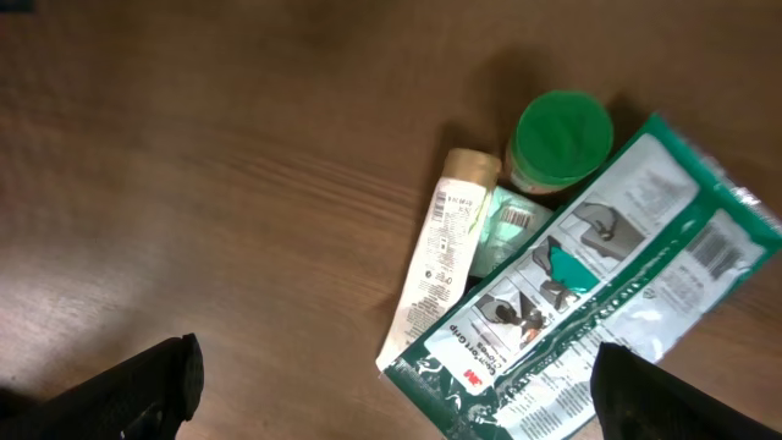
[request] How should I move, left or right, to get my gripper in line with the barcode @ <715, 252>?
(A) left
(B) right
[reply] B
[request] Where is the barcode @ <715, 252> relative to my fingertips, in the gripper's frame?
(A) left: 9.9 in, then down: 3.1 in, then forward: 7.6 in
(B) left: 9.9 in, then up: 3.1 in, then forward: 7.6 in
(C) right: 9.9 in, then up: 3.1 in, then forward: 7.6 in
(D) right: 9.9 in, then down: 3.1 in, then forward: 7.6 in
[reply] D
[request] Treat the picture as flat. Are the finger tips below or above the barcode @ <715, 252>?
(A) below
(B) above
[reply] A
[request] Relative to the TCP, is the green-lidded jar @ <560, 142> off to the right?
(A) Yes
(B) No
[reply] A
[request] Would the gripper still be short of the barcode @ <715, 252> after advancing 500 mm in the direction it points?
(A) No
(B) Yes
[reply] A
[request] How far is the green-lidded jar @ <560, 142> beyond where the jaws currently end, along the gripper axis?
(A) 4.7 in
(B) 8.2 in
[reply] B
